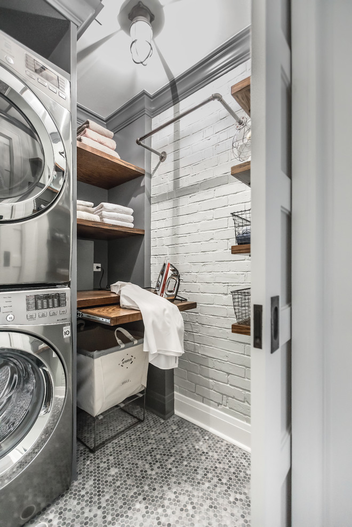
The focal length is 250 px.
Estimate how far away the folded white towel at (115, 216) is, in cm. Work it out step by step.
Edge pixels: (96, 213), (133, 219)
Physical size: about 27.6 cm
Size in pixels = sqrt((133 - 96)^2 + (219 - 213)^2) = 37 px
Depth = focal length * physical size / size in pixels = 250 * 27.6 / 37 = 186.5 cm
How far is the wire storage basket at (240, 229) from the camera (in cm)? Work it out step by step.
Edge pixels: (241, 210), (243, 244)
Physical size: about 18.4 cm
Size in pixels = sqrt((243 - 241)^2 + (244 - 210)^2) = 34 px
Depth = focal length * physical size / size in pixels = 250 * 18.4 / 34 = 135.3 cm
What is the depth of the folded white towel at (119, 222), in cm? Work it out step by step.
Edge pixels: (101, 217), (133, 224)
Physical size: about 24.6 cm
Size in pixels = sqrt((133 - 101)^2 + (224 - 217)^2) = 33 px
Depth = focal length * physical size / size in pixels = 250 * 24.6 / 33 = 186.4 cm
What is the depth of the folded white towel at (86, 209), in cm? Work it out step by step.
Edge pixels: (76, 206), (94, 210)
Physical size: about 12.8 cm
Size in pixels = sqrt((94 - 76)^2 + (210 - 206)^2) = 18 px
Depth = focal length * physical size / size in pixels = 250 * 12.8 / 18 = 177.8 cm
